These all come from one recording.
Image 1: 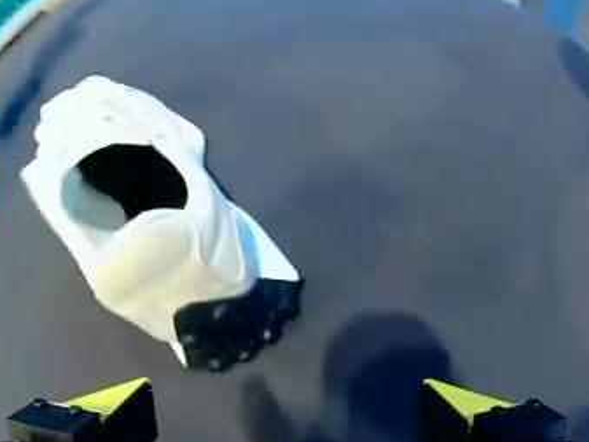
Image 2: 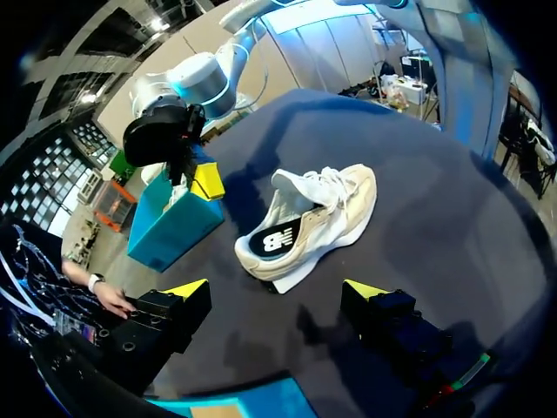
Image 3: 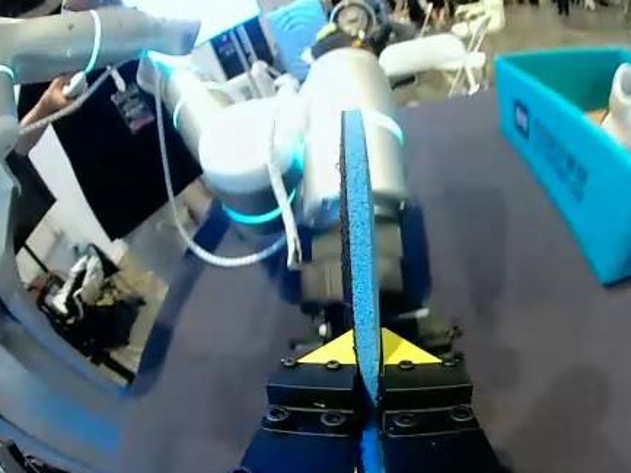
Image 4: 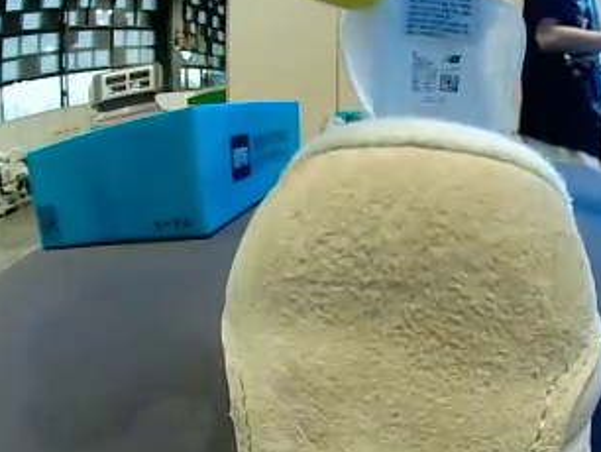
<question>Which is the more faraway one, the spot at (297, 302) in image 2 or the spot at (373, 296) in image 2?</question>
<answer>spot at (297, 302) in image 2</answer>
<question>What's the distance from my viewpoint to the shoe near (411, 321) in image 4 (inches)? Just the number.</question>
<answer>2.4</answer>
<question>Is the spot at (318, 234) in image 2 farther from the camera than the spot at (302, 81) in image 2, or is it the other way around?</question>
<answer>spot at (302, 81) in image 2</answer>
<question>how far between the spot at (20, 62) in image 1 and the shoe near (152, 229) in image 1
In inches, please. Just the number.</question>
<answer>31.3</answer>
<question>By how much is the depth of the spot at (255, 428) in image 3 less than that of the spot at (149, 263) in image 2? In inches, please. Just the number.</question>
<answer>7.0</answer>
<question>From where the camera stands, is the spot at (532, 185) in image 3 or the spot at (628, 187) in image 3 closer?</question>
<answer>spot at (628, 187) in image 3</answer>
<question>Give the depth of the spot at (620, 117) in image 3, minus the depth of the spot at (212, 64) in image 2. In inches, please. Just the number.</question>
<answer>1.6</answer>
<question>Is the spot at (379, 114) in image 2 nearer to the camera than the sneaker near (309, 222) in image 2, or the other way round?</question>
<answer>sneaker near (309, 222) in image 2</answer>
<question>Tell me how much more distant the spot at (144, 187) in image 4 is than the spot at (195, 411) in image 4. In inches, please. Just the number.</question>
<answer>10.7</answer>
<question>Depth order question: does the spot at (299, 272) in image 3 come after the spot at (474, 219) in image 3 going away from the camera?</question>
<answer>Yes</answer>
